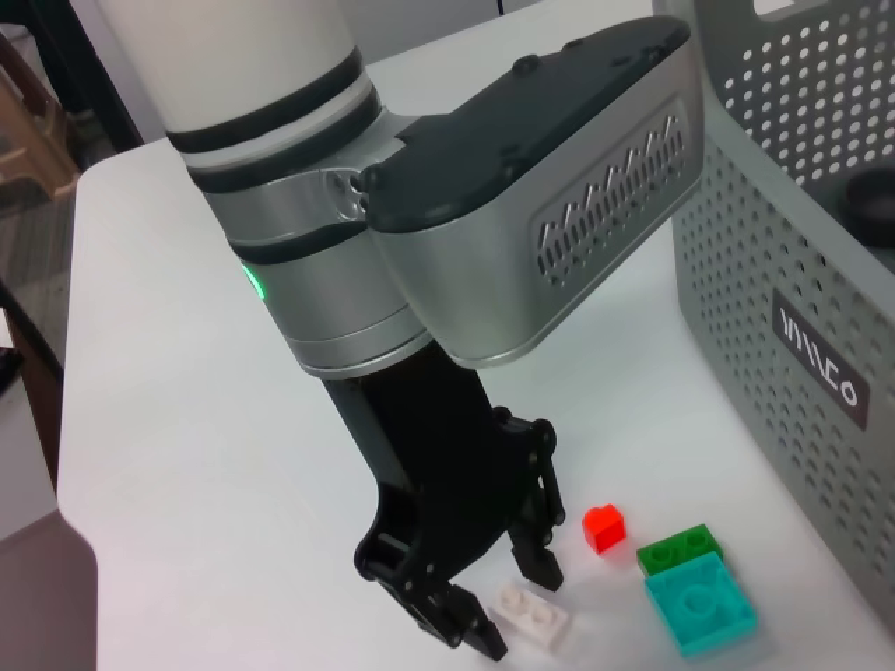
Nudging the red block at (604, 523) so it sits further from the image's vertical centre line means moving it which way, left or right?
right
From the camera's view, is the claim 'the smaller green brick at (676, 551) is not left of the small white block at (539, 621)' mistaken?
no
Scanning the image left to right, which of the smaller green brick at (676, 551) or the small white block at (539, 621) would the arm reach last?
the smaller green brick
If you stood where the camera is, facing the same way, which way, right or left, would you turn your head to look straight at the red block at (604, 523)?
right
